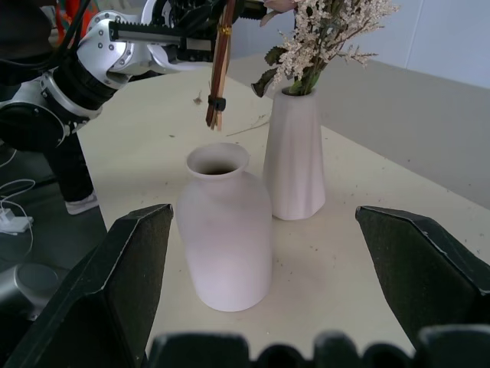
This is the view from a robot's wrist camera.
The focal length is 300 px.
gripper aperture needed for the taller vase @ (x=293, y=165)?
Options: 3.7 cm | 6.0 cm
6.0 cm

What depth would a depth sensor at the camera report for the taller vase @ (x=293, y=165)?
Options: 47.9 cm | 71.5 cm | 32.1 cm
32.1 cm

